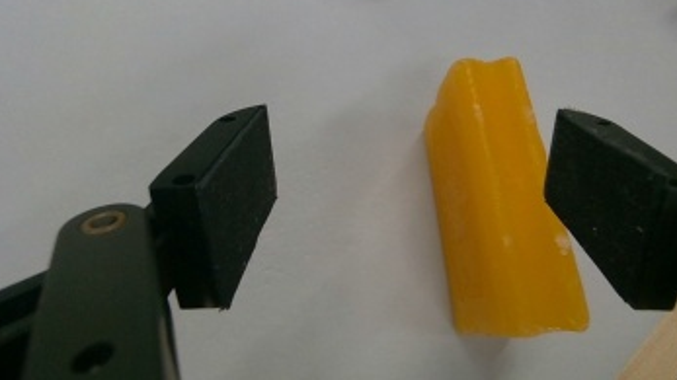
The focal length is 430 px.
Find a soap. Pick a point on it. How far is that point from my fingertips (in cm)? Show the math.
Where the fingertips would meet: pixel (401, 128), depth ~ 10.8 cm
Soap: pixel (516, 287), depth ~ 14.0 cm
Forward = object depth - fingertip depth = 14.0 - 10.8 = 3.2 cm
Right of the fingertips ~ 3.9 cm
Down from the fingertips ~ 5.1 cm
Total distance = sqrt(forward**2 + right**2 + down**2) = sqrt(3.2**2 + 3.9**2 + 5.1**2) = 7.2 cm
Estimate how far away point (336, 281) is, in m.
0.194
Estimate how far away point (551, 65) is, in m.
0.266
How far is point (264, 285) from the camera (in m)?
0.189
